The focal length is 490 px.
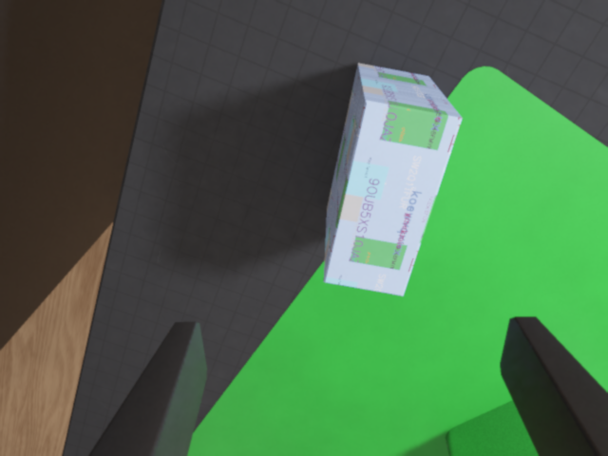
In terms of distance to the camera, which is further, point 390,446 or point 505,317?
point 390,446

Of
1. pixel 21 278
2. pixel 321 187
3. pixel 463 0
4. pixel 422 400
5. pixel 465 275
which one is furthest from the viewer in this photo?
pixel 21 278

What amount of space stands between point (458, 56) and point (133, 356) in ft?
0.965

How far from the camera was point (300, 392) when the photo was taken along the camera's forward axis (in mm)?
363

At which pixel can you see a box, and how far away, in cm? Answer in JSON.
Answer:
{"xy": [386, 178], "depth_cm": 19.4}

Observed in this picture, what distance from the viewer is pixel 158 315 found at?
337 mm

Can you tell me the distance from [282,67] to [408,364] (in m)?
0.218

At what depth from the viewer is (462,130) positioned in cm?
26.2

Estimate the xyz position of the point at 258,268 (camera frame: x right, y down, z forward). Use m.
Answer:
(-0.029, 0.026, 0.313)

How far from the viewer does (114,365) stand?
0.363 m

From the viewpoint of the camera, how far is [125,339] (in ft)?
1.147

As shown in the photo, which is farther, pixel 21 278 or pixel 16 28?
pixel 21 278

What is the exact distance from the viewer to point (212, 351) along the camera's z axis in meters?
0.350

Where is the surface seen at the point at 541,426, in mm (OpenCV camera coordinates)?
(44, 36, 89)

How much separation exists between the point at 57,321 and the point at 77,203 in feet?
1.892

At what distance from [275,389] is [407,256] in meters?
0.199

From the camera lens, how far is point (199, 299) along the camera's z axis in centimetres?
32.8

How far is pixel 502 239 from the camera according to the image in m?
0.292
